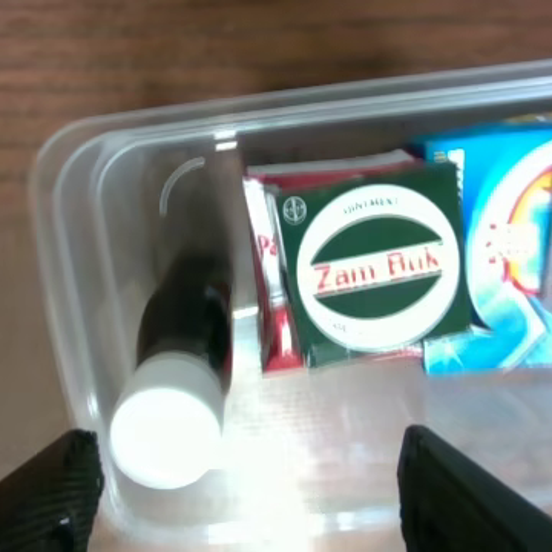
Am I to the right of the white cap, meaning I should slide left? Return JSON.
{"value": true}
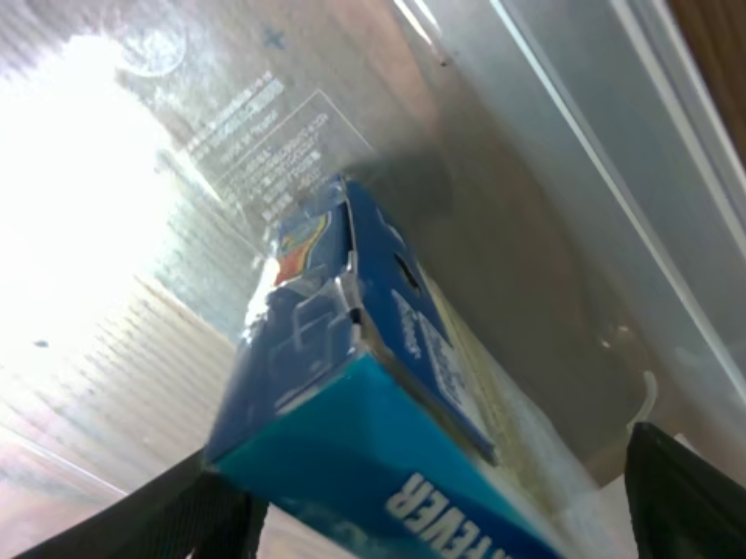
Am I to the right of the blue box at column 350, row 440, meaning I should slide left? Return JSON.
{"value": true}
